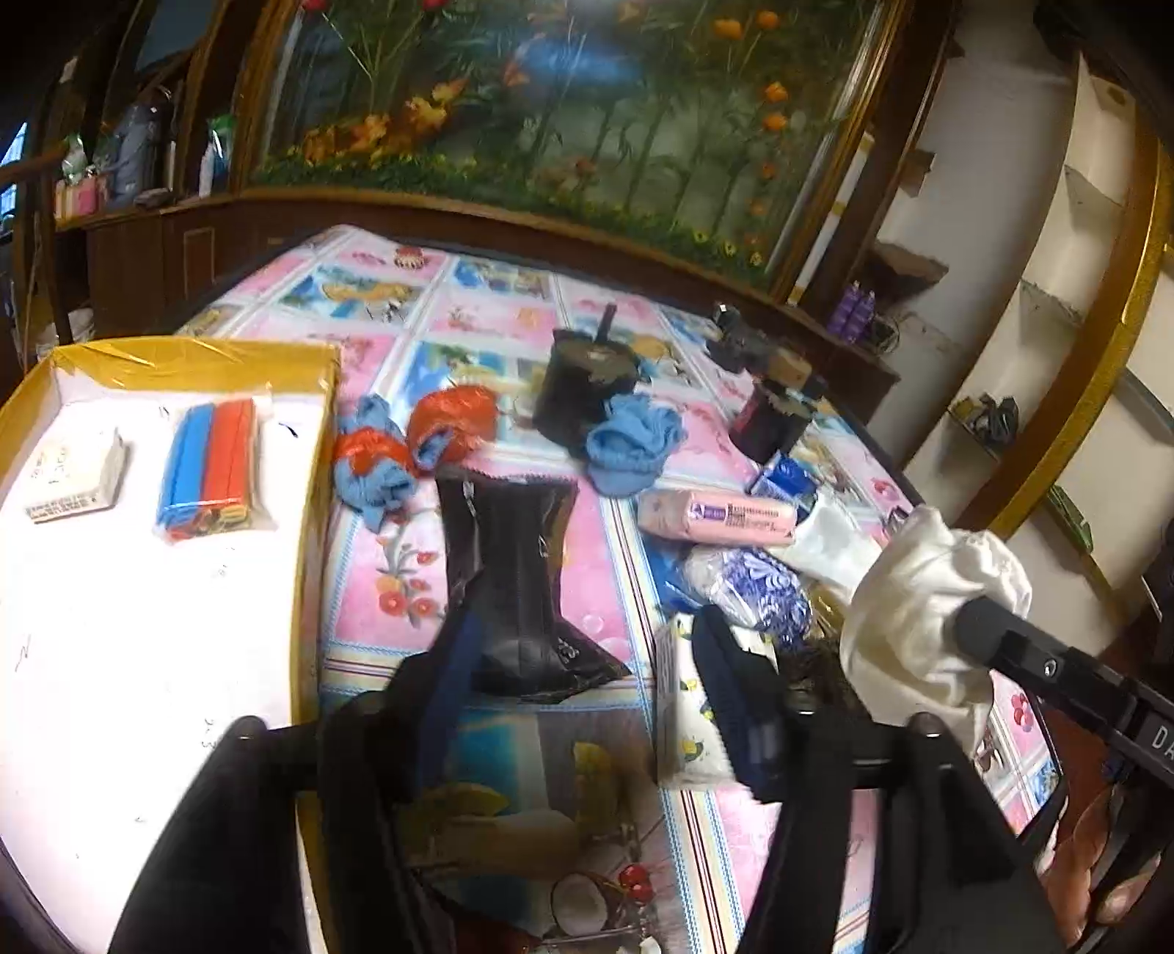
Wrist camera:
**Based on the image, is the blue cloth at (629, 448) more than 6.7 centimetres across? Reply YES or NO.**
NO

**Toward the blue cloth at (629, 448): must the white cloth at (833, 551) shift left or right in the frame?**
left

